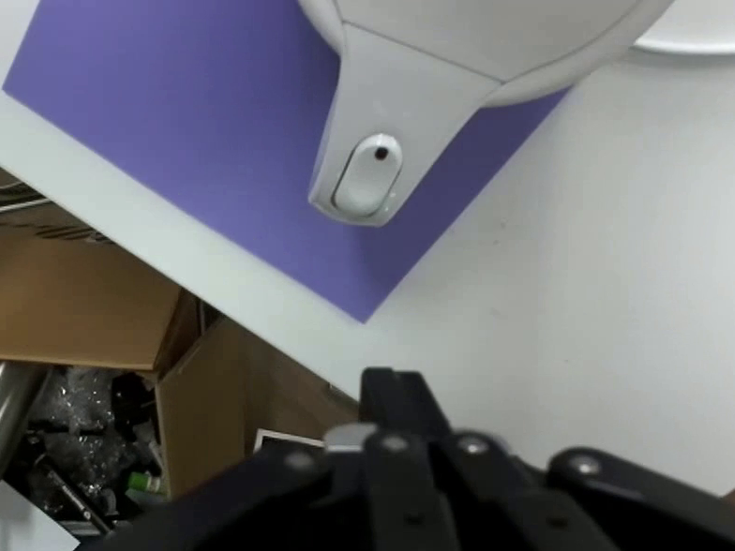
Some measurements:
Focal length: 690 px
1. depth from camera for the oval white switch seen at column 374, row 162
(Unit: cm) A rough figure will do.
22
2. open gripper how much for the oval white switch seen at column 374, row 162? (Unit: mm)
16
